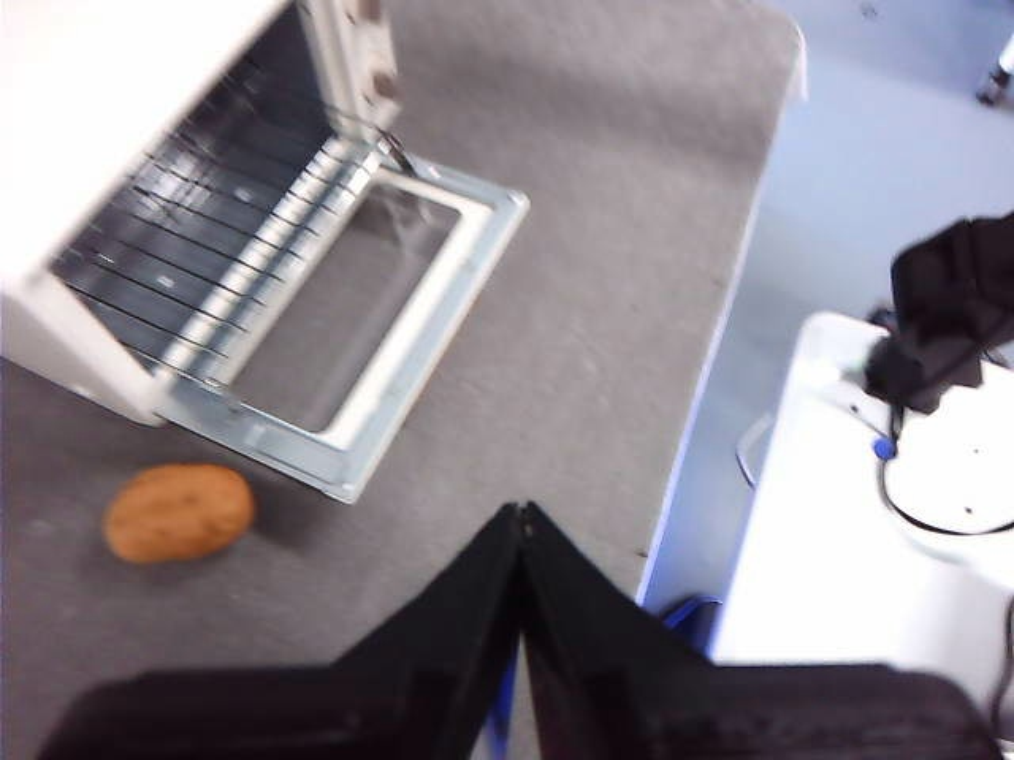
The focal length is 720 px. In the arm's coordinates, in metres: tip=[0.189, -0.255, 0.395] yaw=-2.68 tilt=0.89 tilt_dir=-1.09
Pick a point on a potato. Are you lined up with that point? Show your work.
Potato: pixel (179, 510)
Spot straight below the gripper: (535, 738)
Offset right in the picture ≈ -0.231 m
Offset up in the picture ≈ 0.132 m
Picture right, in the arm's axes = (cos(yaw), sin(yaw)) = (cos(-2.68), sin(-2.68)) = (-0.895, -0.445)
Picture up, in the arm's axes = (-sin(yaw), cos(yaw)) = (0.445, -0.895)
Move = offset right × picture right + offset up × picture up = -0.231 × (-0.895, -0.445) + 0.132 × (0.445, -0.895) = (0.265, -0.015) m
New position = tip + move = (0.189, -0.255) + (0.265, -0.015) = (0.454, -0.270) m
Distance to move = √(0.265² + (-0.015)²) = 0.265 m
Lined up (within 0.02 m)? 0.265 ≥ 0.02, so no
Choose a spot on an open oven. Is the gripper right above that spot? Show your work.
Open oven: pixel (95, 81)
Spot straight below the gripper: (535, 738)
Offset right in the picture ≈ -0.253 m
Offset up in the picture ≈ 0.334 m
Picture right, in the arm's axes = (cos(yaw), sin(yaw)) = (cos(-2.68), sin(-2.68)) = (-0.895, -0.445)
Picture up, in the arm's axes = (-sin(yaw), cos(yaw)) = (0.445, -0.895)
Move = offset right × picture right + offset up × picture up = -0.253 × (-0.895, -0.445) + 0.334 × (0.445, -0.895) = (0.375, -0.186) m
New position = tip + move = (0.189, -0.255) + (0.375, -0.186) = (0.564, -0.441) m
Distance to move = √(0.375² + (-0.186)²) = 0.419 m
Lined up (within 0.02 m)? 0.419 ≥ 0.02, so no
